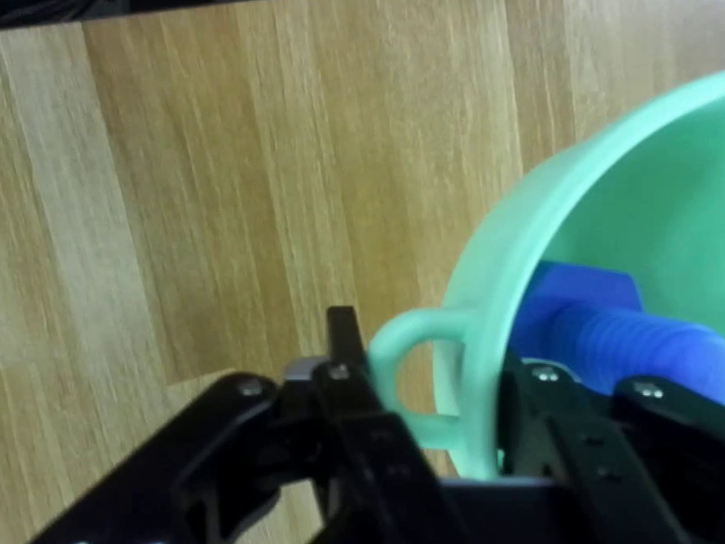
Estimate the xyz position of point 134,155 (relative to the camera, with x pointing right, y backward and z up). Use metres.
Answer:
(-0.084, -0.215, 0.043)

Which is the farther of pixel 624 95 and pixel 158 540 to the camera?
pixel 624 95

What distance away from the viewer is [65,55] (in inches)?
8.01

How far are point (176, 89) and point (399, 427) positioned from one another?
16.6 centimetres

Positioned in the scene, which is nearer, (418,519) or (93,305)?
(418,519)

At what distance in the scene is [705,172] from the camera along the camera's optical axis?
202 mm

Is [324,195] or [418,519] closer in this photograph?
[418,519]

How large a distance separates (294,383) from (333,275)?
119 mm

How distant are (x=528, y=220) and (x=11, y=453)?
0.203 metres

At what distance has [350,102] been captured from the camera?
0.238 m

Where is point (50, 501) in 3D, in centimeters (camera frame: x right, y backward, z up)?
(-12.2, -22.2, -9.0)

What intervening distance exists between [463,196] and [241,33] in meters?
0.112

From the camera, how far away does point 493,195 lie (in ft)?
0.867

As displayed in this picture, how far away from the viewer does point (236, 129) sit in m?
0.225

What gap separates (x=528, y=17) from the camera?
0.257 metres

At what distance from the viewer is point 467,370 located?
14.4 centimetres

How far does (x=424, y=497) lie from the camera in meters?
0.085

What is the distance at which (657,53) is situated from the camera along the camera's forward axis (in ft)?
0.916

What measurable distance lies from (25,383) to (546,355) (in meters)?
0.184

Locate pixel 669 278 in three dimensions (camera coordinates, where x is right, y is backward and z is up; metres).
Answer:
(0.104, -0.216, -0.002)

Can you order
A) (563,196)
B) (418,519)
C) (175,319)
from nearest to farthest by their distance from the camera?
(418,519)
(563,196)
(175,319)

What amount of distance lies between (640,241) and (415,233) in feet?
0.273

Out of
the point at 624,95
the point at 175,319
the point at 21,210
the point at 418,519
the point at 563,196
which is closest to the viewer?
the point at 418,519
